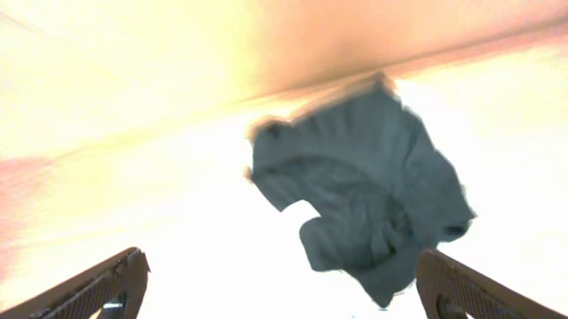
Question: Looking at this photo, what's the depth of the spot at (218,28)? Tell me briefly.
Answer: From where the picture was taken, the spot at (218,28) is about 30.4 centimetres away.

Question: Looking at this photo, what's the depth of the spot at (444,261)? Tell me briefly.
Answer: From where the picture was taken, the spot at (444,261) is about 8.0 centimetres away.

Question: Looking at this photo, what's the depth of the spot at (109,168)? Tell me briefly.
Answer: From where the picture was taken, the spot at (109,168) is about 49.7 centimetres away.

